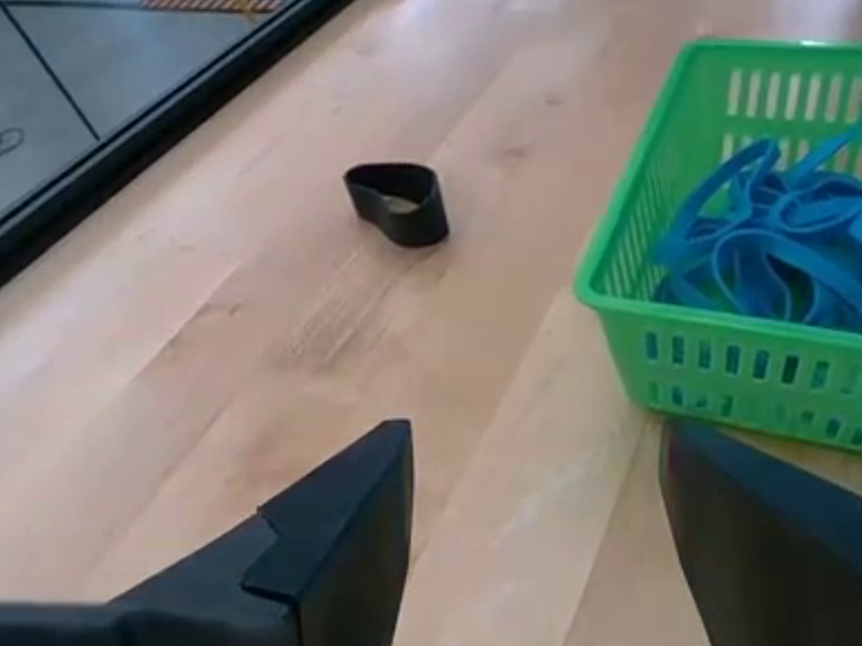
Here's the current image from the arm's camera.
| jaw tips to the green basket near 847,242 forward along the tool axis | 12 cm. |
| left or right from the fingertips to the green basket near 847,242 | Right. |
